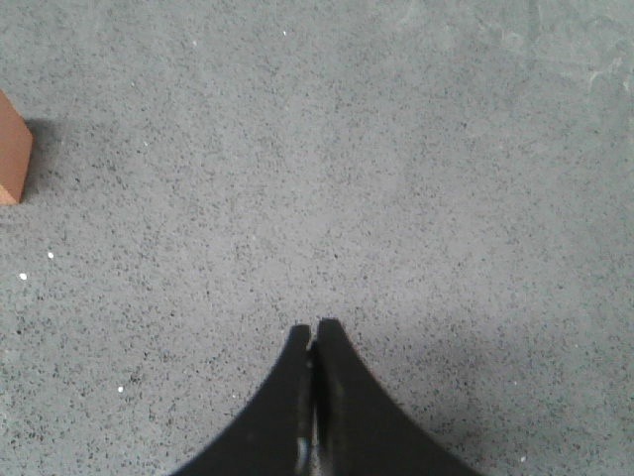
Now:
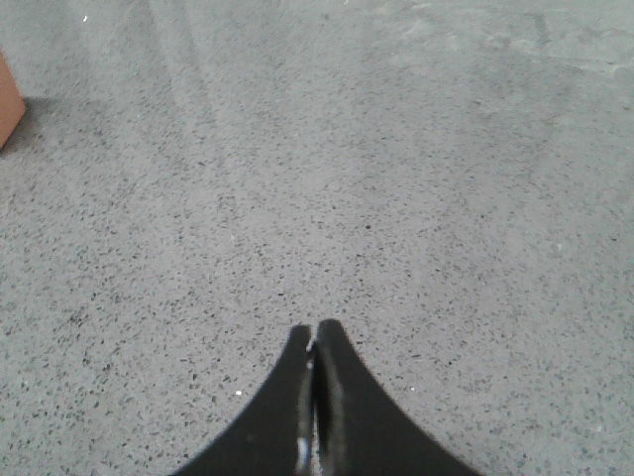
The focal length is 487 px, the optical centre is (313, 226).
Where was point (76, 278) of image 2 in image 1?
[126, 340]
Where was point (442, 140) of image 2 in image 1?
[430, 174]
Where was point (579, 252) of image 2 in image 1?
[532, 300]
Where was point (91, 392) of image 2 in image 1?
[159, 447]
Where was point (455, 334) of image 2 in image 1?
[431, 384]
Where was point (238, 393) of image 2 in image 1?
hidden
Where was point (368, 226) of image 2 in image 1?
[365, 277]
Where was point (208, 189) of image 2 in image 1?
[224, 238]
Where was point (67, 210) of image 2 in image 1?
[103, 266]
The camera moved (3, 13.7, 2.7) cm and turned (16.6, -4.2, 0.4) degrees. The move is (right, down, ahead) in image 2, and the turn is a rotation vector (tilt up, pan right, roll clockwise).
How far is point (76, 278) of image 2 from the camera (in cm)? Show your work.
Match in image 1: (126, 340)
Lens distortion: small
Corrected for the turn = (126, 340) rotated by (-16.6, 4.2, -0.4) degrees = (148, 500)
Disparity in y = 500 - 278 = 222 px
Pixels from centre = 500 - 226 = 274 px
Depth = (focal length * move down - pixels from centre * move ahead) / disparity = (487 * 13.7 - 274 * 2.7) / 222 = (6671.9 - 739.8) / 222 = 5932.1 / 222 = 26.7 cm
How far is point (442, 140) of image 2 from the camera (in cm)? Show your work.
Match in image 1: (430, 174)
Lens distortion: small
Corrected for the turn = (430, 174) rotated by (-16.6, 4.2, -0.4) degrees = (470, 316)
Disparity in y = 316 - 140 = 176 px
Pixels from centre = 316 - 226 = 90 px
Depth = (focal length * move down - pixels from centre * move ahead) / disparity = (487 * 13.7 - 90 * 2.7) / 176 = (6671.9 - 243) / 176 = 6428.9 / 176 = 36.5 cm
